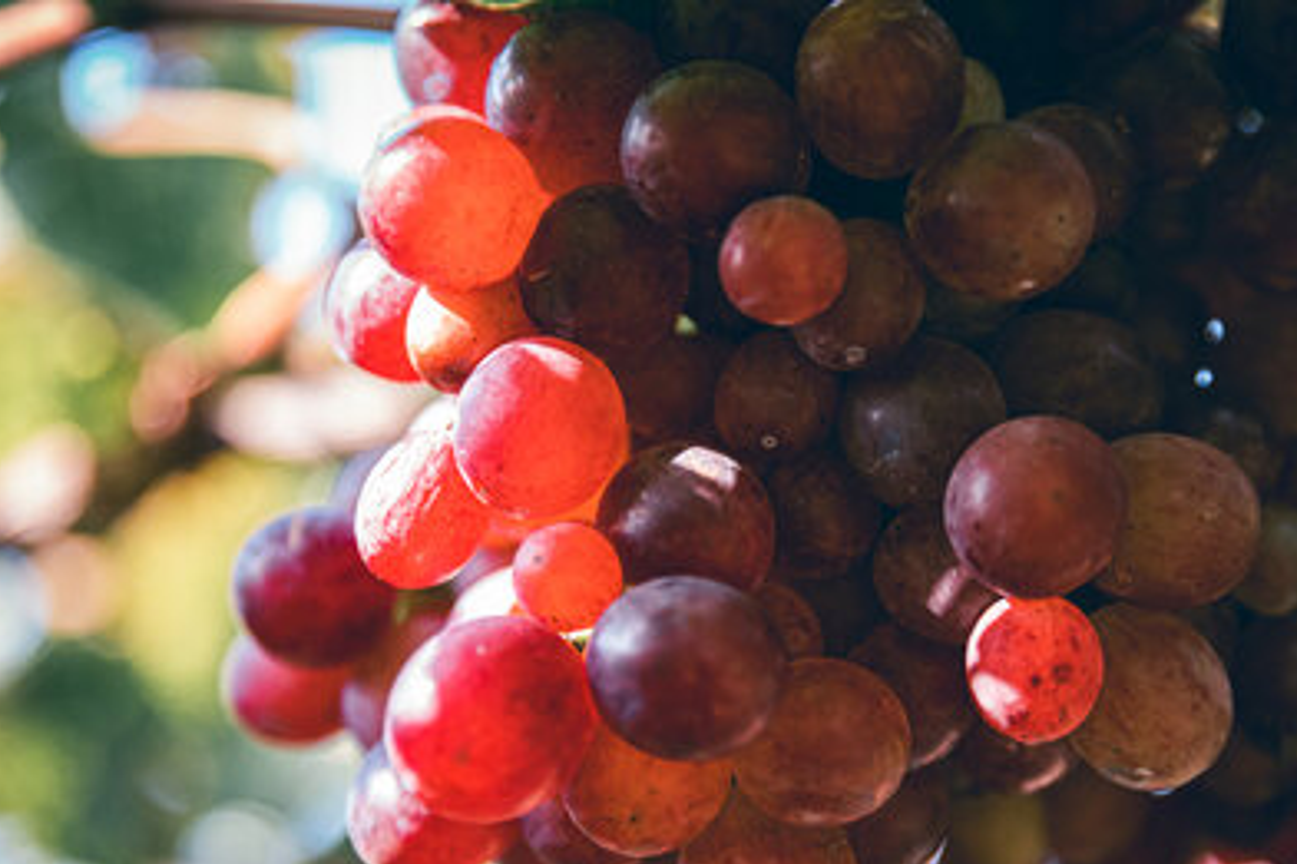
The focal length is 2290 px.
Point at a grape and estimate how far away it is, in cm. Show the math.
Position in the image: (491, 720)
Edge pixels: (411, 782), (570, 650)
Apparent size = √((570 - 411)² + (782 - 650)²) = 207 px
Physical size ≈ 2.0 cm
Depth = focal length · physical size / apparent size = 2290 · 2.0 / 207 = 22.1 cm
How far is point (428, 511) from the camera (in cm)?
23.5
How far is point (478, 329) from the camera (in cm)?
23.7
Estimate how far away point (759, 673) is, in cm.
21.5
